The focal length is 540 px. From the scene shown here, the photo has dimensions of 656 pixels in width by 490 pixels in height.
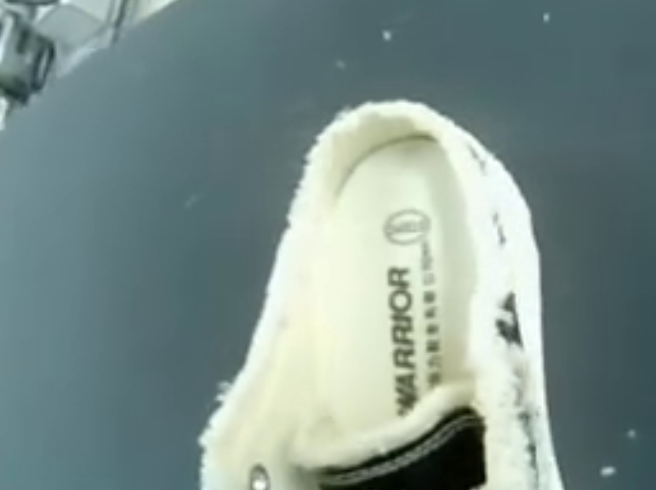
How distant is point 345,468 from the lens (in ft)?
0.412

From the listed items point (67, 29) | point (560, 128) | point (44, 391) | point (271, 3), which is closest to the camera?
point (560, 128)

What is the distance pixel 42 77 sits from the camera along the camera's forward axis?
1916 mm

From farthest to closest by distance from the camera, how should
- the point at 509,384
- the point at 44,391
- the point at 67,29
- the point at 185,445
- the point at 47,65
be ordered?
the point at 47,65 > the point at 67,29 > the point at 44,391 > the point at 185,445 > the point at 509,384

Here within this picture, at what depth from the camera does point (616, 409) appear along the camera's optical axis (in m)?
0.160

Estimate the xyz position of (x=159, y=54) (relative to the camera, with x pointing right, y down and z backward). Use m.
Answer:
(-0.116, -0.130, -0.339)

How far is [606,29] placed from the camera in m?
0.186

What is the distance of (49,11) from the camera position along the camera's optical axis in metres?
1.571

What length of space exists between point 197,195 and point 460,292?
0.546ft

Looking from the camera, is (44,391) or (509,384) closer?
(509,384)

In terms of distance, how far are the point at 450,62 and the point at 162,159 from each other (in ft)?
0.579

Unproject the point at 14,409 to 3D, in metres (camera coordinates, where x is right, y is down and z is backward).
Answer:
(-0.260, 0.124, -0.371)

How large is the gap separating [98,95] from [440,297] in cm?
32.0

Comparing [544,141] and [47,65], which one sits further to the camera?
[47,65]

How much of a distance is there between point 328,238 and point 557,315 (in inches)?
3.37

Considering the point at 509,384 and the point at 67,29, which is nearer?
the point at 509,384

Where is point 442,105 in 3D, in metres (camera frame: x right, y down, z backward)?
(0.047, -0.059, -0.218)

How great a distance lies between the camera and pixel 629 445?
154mm

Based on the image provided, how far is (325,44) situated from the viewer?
25.9cm

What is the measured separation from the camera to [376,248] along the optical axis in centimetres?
18.7

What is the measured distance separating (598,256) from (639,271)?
0.052ft

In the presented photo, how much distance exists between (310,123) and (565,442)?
0.178 meters

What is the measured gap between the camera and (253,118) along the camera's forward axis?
274 mm
